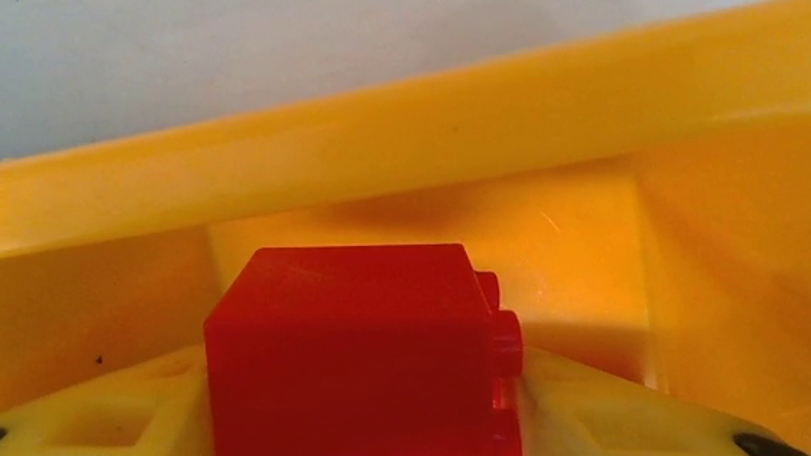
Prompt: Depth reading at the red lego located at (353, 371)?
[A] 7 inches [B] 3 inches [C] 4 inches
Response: [B] 3 inches

